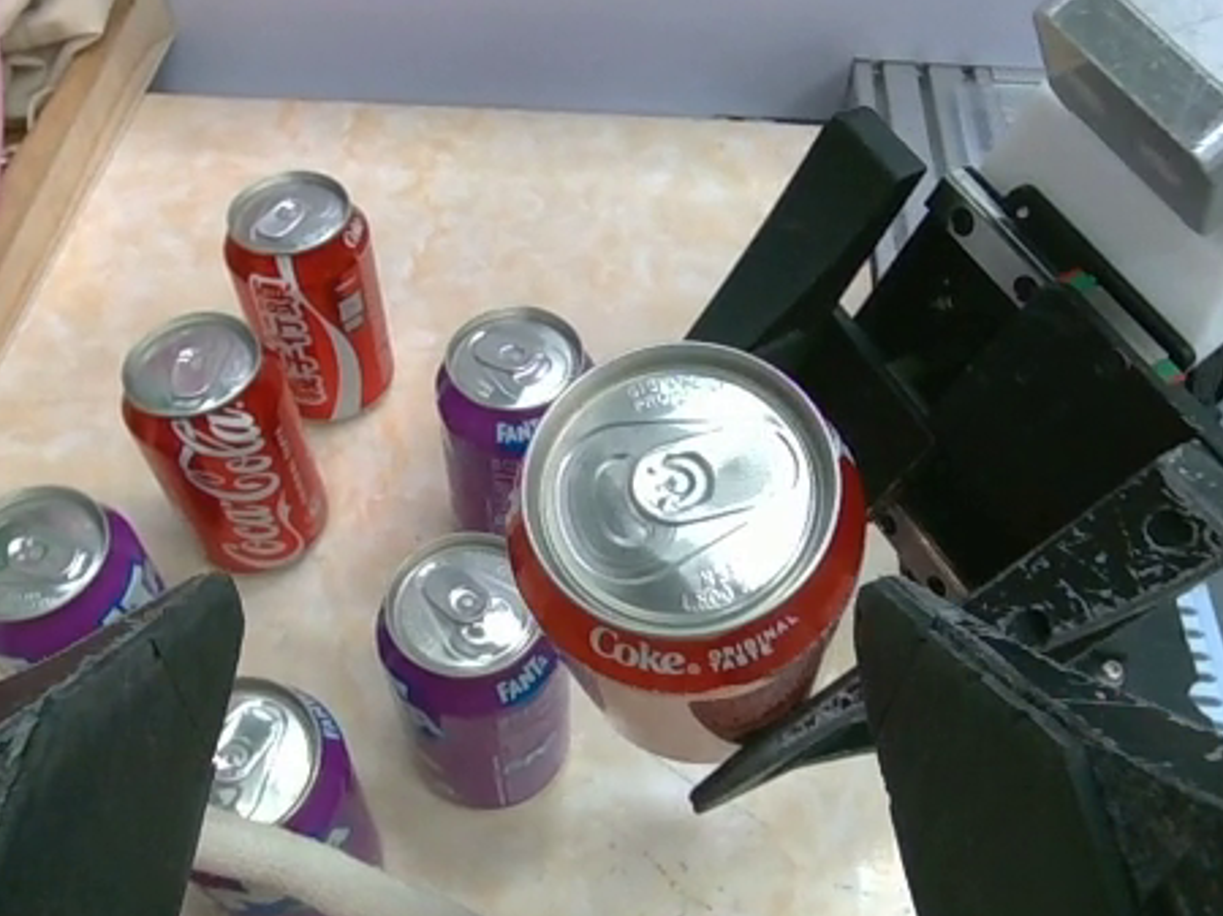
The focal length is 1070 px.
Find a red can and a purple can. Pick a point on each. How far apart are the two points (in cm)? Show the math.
Red can: at (300, 256), depth ≈ 44.7 cm
Purple can: at (468, 664), depth ≈ 33.5 cm
Difference in the image plane ≈ 17.0 cm
Depth difference = 44.7 - 33.5 = 11.2 cm
Straight-line distance = √(difference in the image plane² + depth difference²) = √(17.0² + 11.2²) = 20.4 cm
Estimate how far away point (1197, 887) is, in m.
0.071
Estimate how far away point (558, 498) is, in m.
0.180
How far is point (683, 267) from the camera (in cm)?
60.0
